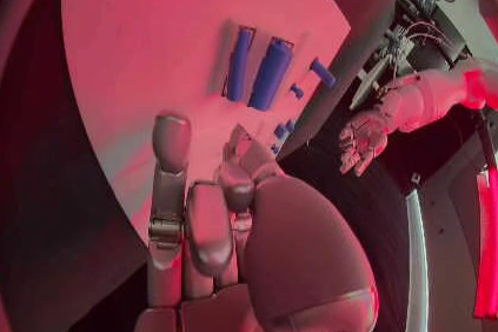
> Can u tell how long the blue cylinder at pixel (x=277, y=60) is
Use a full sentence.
Taking its longest dimension, the blue cylinder at pixel (x=277, y=60) measures about 2.5in.
